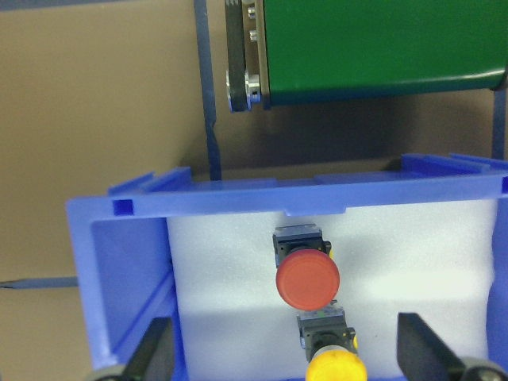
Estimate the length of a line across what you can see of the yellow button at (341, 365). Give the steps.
Real span ≈ 3.4 cm
Edge pixels: (309, 365), (363, 365)
Span in the image = 363 - 309 = 54 px
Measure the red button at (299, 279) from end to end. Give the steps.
Real span ≈ 3.9 cm
Edge pixels: (276, 279), (339, 279)
Span in the image = 339 - 276 = 63 px
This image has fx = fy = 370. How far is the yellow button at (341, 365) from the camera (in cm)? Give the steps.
Depth = focal length · real span / span in the image = 370 · 3.4 / 54 = 23.3 cm
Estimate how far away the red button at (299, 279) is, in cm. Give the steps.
Depth = focal length · real span / span in the image = 370 · 3.9 / 63 = 22.9 cm
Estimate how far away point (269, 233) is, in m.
0.295
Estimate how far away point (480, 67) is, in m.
0.224
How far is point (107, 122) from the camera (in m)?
0.311
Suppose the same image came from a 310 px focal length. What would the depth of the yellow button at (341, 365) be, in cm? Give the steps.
Depth = focal length · real span / span in the image = 310 · 3.4 / 54 = 19.5 cm
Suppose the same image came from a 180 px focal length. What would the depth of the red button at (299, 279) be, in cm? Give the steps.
Depth = focal length · real span / span in the image = 180 · 3.9 / 63 = 11.1 cm
